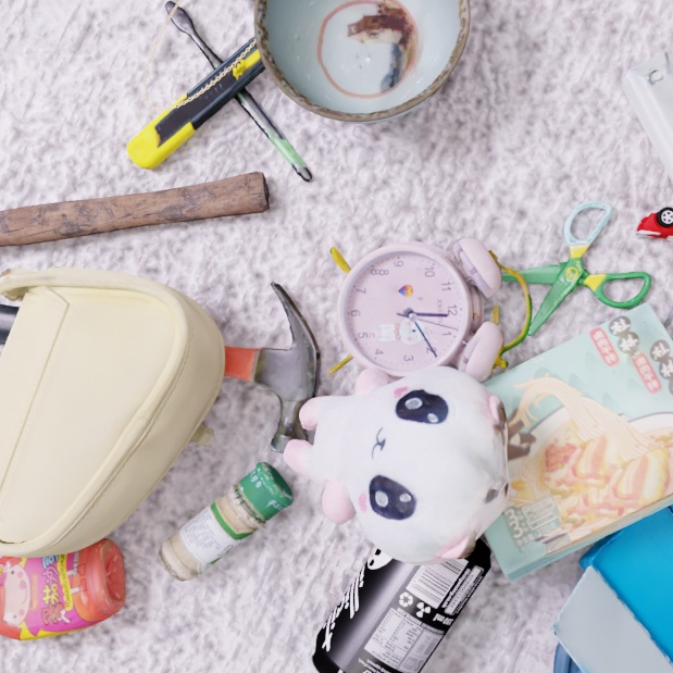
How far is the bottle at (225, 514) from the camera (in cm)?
78.3
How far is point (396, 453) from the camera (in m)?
0.661
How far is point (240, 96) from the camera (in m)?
0.814
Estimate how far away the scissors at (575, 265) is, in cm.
80.3
